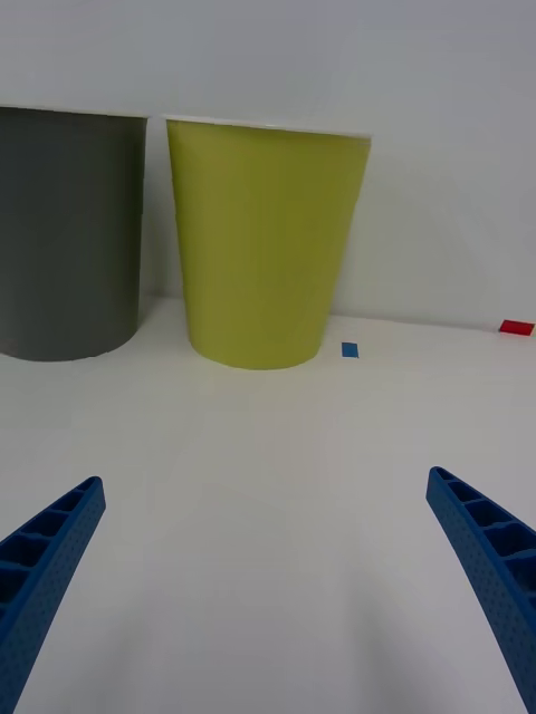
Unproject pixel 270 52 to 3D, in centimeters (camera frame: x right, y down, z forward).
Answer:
(0.5, -32.2, 45.6)

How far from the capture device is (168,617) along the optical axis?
8.98 inches

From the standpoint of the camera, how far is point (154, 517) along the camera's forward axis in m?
0.284

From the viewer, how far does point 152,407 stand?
388mm

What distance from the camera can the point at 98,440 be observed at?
345mm

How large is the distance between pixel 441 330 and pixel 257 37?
0.415 metres

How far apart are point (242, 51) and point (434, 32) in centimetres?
19.7

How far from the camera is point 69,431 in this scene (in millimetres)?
350

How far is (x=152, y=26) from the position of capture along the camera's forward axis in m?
0.451

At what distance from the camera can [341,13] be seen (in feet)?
1.434

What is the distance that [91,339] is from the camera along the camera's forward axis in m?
0.448

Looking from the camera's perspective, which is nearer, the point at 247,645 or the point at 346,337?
the point at 247,645

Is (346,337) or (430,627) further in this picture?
(346,337)

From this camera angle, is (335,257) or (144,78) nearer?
(335,257)

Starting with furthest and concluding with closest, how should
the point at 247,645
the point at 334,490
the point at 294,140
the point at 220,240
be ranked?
the point at 220,240
the point at 294,140
the point at 334,490
the point at 247,645

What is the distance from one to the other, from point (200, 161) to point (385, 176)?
9.87 inches

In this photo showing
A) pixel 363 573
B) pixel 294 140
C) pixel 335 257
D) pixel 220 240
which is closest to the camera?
pixel 363 573

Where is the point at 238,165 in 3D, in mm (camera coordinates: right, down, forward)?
(-23, -156, 354)

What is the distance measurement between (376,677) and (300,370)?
0.964 feet

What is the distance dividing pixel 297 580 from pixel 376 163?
1.483 feet

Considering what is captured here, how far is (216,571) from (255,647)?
0.047m

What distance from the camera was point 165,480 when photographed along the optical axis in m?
0.314

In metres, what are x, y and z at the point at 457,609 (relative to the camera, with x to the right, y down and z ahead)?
(0.108, 0.142, 0.245)
